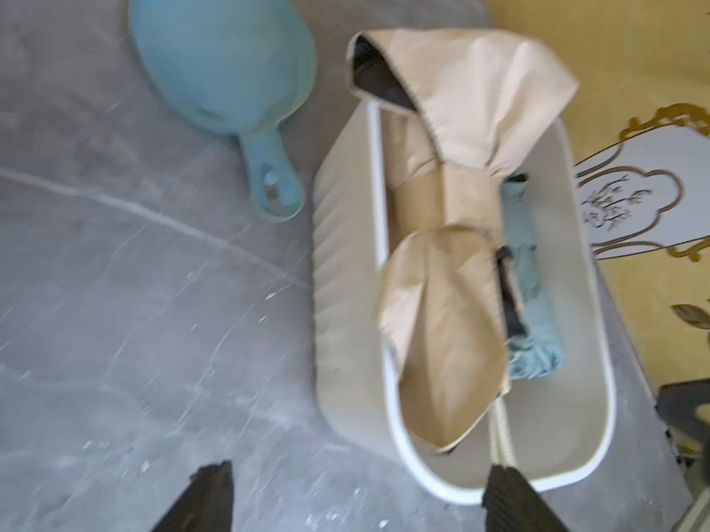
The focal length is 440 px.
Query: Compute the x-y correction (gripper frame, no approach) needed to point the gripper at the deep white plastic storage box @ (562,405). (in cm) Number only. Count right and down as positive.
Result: 13.7, 13.0
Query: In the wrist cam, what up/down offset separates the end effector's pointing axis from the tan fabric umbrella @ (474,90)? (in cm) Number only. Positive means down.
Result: -4.9
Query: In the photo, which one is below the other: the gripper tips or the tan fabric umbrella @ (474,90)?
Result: the gripper tips
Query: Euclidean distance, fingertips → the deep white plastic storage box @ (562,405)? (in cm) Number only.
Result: 24.1
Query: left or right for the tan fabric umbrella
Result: right
